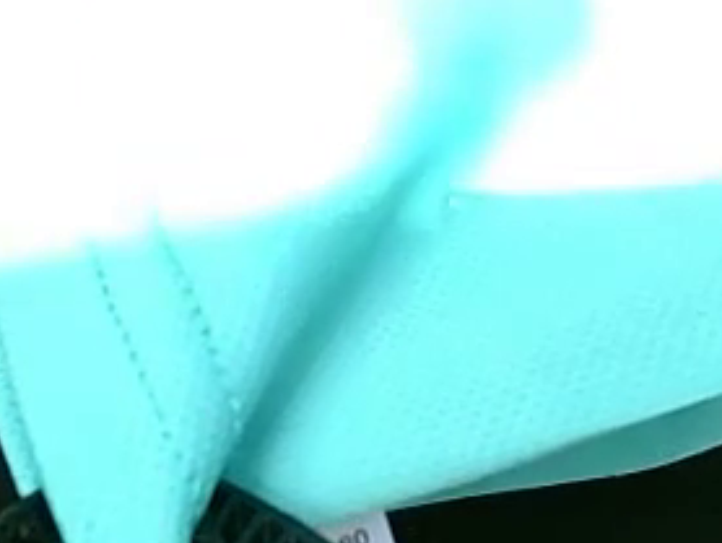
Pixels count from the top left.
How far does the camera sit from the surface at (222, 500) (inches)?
roughly 5.1 in
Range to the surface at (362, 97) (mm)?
roughly 156 mm
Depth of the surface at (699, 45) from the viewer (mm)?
roughly 176 mm
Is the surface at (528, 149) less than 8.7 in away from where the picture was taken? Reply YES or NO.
YES
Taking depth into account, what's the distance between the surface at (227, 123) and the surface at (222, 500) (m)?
roughly 0.051 m
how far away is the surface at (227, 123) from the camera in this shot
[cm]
roughly 15.3 cm
